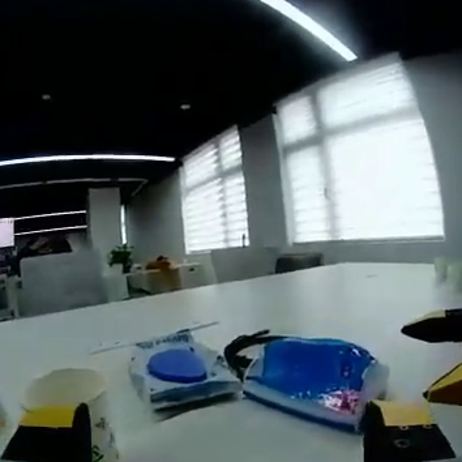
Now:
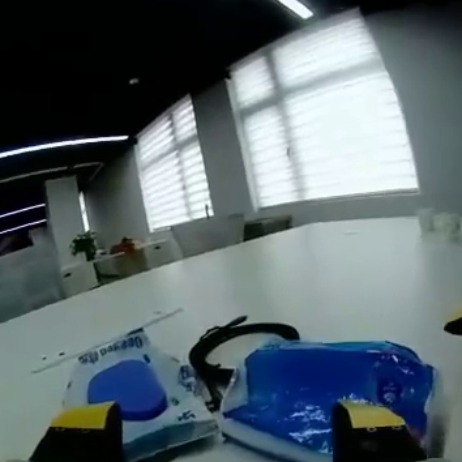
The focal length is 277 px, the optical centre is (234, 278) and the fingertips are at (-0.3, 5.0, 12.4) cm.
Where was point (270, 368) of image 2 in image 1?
[280, 352]
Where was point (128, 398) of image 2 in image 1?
[179, 370]
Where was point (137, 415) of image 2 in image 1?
[186, 379]
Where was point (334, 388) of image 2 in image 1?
[315, 366]
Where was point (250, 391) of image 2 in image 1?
[264, 367]
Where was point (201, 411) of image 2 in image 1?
[231, 378]
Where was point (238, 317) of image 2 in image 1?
[261, 330]
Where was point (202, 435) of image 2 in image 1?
[232, 390]
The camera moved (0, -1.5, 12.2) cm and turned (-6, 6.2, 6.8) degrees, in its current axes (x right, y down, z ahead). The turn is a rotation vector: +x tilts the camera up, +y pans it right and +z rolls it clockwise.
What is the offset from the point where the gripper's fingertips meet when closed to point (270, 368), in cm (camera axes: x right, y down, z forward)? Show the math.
In image 1: (280, 352)
Lens distortion: small
Corrected for the turn = (280, 352) rotated by (6, -6.2, -6.8) degrees = (255, 317)
Parallax in y = 317 - 368 = -51 px
Pixels from centre = 317 - 278 = 39 px
Depth = (focal length * move down - pixels from centre * move ahead) / parallax = (277 * (-1.5) - 39 * 12.2) / (-51) = (-415.5 - 475.8) / (-51) = -891.3 / (-51) = 17.5 cm
Right of the camera ~ 2.4 cm
Down from the camera ~ 6.0 cm
From the fingertips = (right, down, depth) - fingertips = (2.4, 6.0, 17.5) - (-0.3, 5.0, 12.4) = (2.7, 1.0, 5.1) cm
If I closed now, would that point be between the fingertips? no
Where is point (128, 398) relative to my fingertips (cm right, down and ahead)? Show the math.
In image 1: (179, 370)
Lens distortion: too large to triangulate
Depth ~ 21.5 cm
Right of the camera ~ -9.3 cm
Down from the camera ~ 10.6 cm
From the fingertips = (right, down, depth) - fingertips = (-9.3, 10.6, 21.5) - (-0.3, 5.0, 12.4) = (-9.0, 5.6, 9.1) cm
If I closed now, would that point be between the fingertips? no
